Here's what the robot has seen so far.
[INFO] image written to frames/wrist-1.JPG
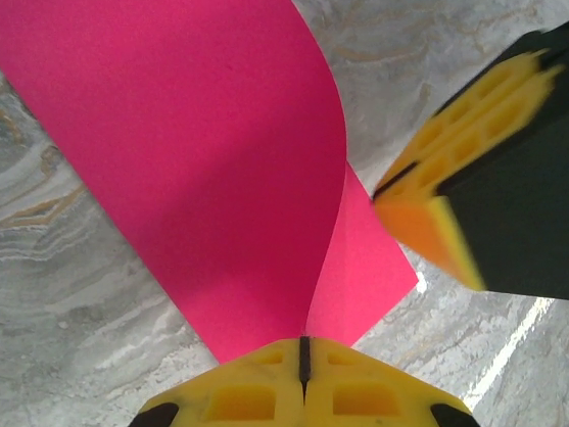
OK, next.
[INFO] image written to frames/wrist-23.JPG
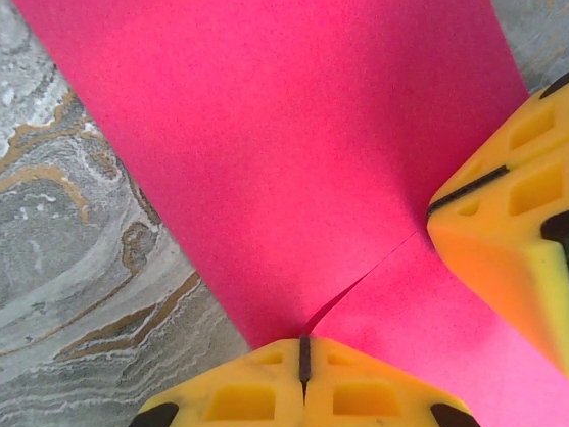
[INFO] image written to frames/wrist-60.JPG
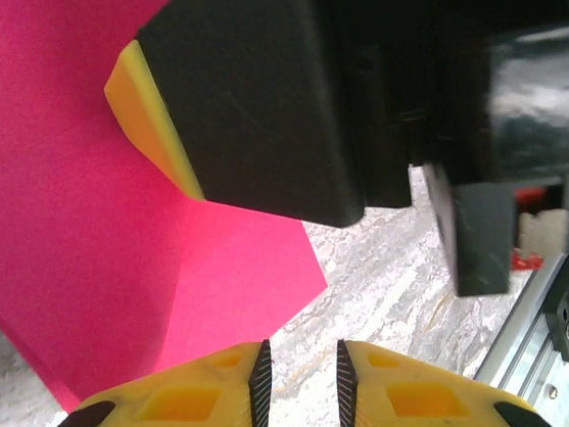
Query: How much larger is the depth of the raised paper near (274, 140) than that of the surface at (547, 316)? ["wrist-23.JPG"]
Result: 2.5 cm
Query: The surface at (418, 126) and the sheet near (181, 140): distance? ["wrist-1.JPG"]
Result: 11.2 cm
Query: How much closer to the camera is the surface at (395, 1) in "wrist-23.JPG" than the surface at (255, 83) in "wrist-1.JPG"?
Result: 7.5 cm
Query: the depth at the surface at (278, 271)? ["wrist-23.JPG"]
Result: 9.2 cm
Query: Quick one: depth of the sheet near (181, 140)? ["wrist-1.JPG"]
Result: 15.5 cm
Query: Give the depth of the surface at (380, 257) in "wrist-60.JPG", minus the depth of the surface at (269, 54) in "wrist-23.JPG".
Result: 9.7 cm
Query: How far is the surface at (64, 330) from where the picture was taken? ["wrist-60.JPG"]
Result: 10.9 cm
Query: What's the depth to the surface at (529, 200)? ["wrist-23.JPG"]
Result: 7.3 cm
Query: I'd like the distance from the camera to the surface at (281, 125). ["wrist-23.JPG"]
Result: 8.8 cm
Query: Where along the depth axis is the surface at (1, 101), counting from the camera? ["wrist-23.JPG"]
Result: 7.6 cm
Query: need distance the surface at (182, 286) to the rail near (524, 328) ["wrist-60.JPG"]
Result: 26.5 cm
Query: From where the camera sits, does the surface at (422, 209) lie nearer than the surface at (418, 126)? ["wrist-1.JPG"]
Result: yep
